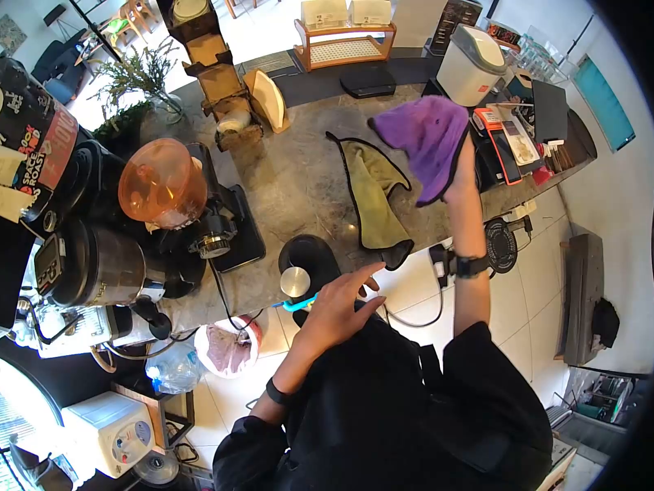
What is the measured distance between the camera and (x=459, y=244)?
1.176 feet

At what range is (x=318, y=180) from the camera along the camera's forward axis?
2.007 ft

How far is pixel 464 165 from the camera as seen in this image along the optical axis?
0.306 m

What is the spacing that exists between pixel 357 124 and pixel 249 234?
0.425 m

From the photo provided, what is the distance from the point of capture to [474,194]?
31.9cm

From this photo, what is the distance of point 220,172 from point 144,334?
19.95 inches

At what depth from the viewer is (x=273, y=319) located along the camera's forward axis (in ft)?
4.848

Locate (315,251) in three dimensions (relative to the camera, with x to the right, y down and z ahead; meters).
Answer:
(-0.026, 0.014, 0.572)

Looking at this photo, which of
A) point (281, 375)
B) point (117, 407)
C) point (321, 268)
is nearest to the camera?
point (281, 375)

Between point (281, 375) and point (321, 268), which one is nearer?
point (281, 375)

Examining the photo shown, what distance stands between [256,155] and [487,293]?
61.3 centimetres

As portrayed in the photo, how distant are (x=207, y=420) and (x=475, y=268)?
6.389 ft

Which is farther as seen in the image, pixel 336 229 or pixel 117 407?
pixel 117 407

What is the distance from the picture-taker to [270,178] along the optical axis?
2.000 ft

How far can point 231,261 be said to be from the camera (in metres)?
0.558

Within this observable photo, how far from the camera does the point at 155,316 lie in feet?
1.237

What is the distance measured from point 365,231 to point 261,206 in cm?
25.8

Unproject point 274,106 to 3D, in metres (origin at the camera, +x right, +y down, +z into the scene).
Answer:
(-0.129, -0.374, 0.591)

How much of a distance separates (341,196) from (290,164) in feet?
0.514

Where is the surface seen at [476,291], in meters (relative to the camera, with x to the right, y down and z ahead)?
(0.241, 0.071, 0.345)

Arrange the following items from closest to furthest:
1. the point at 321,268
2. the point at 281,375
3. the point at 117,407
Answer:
the point at 281,375, the point at 321,268, the point at 117,407

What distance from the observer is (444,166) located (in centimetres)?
32.6

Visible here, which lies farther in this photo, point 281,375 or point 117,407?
point 117,407
